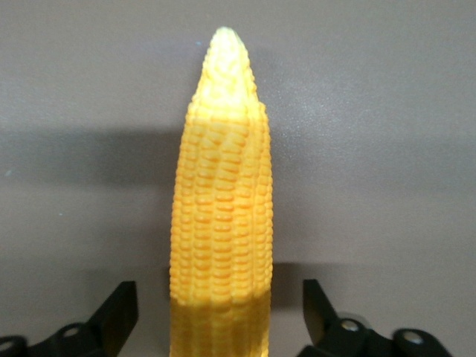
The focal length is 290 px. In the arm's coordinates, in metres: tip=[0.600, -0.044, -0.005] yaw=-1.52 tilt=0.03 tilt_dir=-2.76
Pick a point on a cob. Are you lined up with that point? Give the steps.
Cob: pixel (222, 208)
Where the gripper would land: (220, 284)
Error right in the picture ≈ 0.004 m
Error up in the picture ≈ 0.053 m
Picture right, in the arm's axes = (cos(yaw), sin(yaw)) = (cos(-1.52), sin(-1.52)) = (0.051, -0.999)
Picture up, in the arm's axes = (-sin(yaw), cos(yaw)) = (0.999, 0.051)
Move = error right · picture right + error up · picture up = 0.004 · (0.051, -0.999) + 0.053 · (0.999, 0.051) = (0.053, -0.001) m
Target = tip + move = (0.600, -0.044) + (0.053, -0.001) = (0.653, -0.045) m
Length of the move = √(0.053² + (-0.001)²) = 0.053 m
Lined up (within 0.02 m)? 0.053 ≥ 0.02, so no
